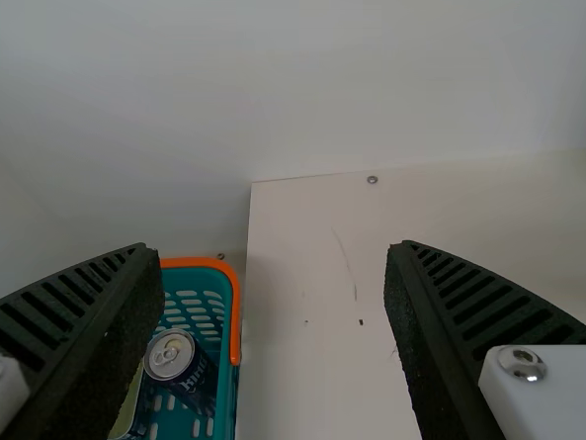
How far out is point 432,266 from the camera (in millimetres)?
103

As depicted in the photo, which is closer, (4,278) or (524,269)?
(524,269)

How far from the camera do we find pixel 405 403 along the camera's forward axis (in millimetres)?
351

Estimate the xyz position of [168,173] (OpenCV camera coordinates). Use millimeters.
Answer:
(-173, -65, 538)

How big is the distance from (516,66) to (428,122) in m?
0.11

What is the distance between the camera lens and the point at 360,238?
0.47m

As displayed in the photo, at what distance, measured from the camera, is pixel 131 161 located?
0.52 m

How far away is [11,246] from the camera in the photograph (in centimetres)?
52.1

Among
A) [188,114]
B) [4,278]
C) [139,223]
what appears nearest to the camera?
[188,114]

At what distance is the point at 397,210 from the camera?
0.49 m

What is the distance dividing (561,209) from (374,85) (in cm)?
27.2

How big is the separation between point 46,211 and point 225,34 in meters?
0.40

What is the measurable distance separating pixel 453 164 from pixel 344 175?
14.9cm

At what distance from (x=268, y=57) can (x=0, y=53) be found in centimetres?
28.4

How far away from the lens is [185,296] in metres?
0.47

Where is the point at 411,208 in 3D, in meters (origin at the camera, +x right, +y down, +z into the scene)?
(0.151, -0.015, 0.486)

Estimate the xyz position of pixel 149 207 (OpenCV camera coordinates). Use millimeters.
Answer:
(-218, -20, 589)

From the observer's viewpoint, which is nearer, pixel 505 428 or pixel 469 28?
pixel 505 428

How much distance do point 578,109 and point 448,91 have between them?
0.17 metres

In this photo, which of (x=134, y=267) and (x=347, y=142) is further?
(x=347, y=142)

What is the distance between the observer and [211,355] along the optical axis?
51.5 centimetres

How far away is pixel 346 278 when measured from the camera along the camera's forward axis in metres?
0.44

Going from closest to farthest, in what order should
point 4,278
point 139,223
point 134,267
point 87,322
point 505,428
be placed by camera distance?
point 505,428 < point 87,322 < point 134,267 < point 4,278 < point 139,223
